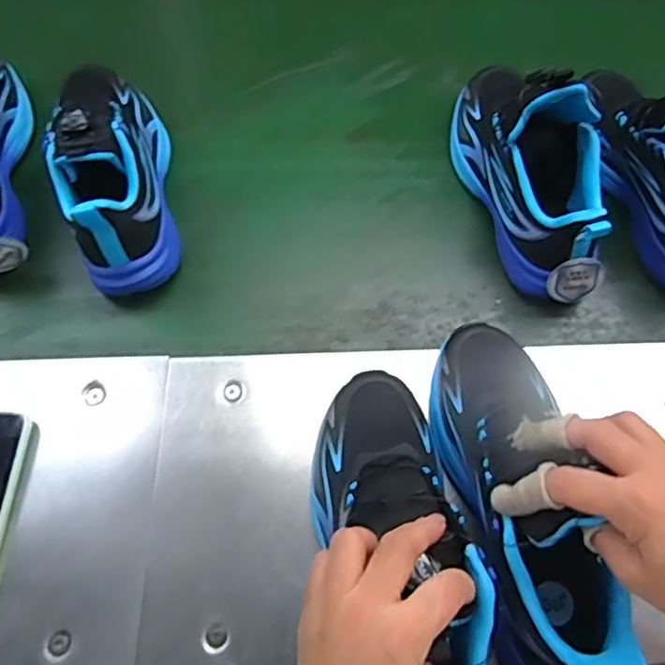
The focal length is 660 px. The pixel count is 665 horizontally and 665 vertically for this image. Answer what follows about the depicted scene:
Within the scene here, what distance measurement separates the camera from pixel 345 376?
54.0cm

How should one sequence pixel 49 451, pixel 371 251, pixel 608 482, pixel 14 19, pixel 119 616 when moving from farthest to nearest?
pixel 14 19
pixel 371 251
pixel 49 451
pixel 119 616
pixel 608 482

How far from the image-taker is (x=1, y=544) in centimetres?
50.2

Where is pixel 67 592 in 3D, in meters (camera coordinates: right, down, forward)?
(-0.182, 0.180, 0.494)

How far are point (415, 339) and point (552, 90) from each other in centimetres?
23.4

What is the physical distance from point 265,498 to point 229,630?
0.09m

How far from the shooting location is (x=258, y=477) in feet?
1.70

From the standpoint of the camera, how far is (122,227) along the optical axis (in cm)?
53.9

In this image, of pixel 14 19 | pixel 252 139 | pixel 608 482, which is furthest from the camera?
pixel 14 19

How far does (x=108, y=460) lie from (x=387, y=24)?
1.861 ft

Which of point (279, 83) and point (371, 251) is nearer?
point (371, 251)

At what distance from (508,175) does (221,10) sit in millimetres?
491

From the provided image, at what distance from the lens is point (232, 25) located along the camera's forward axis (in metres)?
0.80

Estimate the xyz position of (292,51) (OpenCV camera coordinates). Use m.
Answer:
(-0.044, -0.327, 0.750)

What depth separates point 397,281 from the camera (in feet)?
1.98

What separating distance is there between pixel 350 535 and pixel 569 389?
262mm

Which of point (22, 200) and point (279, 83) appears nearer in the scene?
point (22, 200)

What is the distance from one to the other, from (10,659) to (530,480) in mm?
369

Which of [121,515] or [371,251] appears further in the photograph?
[371,251]

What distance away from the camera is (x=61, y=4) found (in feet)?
2.72

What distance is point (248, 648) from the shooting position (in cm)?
47.1

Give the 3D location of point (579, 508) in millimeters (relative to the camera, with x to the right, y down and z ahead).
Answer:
(131, 91, 344)

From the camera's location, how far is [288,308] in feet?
1.94
